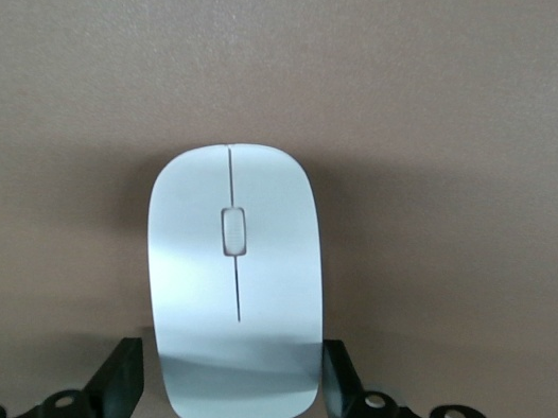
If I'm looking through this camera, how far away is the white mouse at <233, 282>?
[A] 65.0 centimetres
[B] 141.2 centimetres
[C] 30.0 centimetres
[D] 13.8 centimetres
D
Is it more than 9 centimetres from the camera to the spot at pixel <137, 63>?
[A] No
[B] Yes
B
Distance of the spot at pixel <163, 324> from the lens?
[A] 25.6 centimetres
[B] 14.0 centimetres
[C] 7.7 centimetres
B
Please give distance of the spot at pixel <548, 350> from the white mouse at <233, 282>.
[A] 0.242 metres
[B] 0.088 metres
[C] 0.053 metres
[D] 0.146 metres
D
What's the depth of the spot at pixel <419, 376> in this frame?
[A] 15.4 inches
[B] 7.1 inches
B
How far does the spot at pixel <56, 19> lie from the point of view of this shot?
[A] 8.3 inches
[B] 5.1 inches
B
